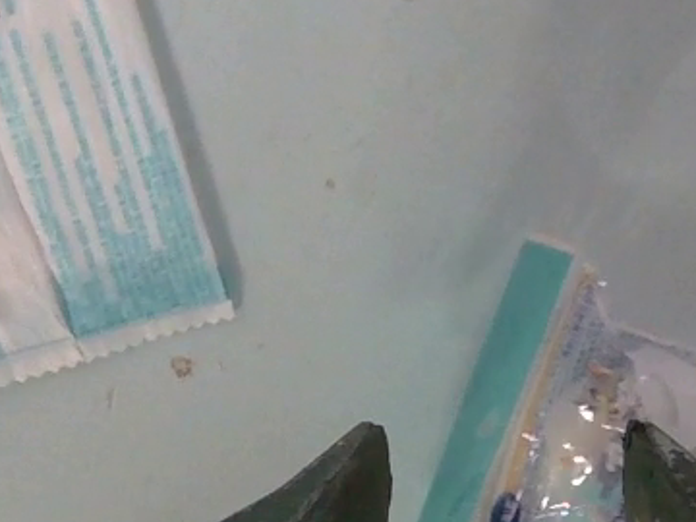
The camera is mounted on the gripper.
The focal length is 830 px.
The photo places the surface at (416, 122) at a depth of 0.18 m.
The distance between the lens and the surface at (368, 403) is 0.18 m.
A straight line from the surface at (416, 122) to the surface at (51, 55) would be 0.07 m long.
The z-distance from the camera to the surface at (598, 223) is 0.18 m.
The surface at (637, 308) lies at roughly 0.18 m from the camera.
The surface at (637, 308) and the surface at (613, 45) sit about 0.06 m from each other.
